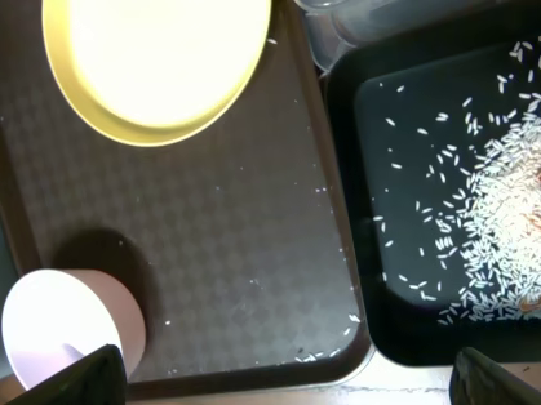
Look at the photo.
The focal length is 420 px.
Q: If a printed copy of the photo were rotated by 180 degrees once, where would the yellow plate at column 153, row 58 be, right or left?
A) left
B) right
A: B
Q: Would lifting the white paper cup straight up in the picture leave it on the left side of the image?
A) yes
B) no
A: A
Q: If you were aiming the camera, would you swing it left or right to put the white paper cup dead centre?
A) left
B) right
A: A
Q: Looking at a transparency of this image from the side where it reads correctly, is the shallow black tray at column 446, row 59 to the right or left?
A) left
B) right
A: B
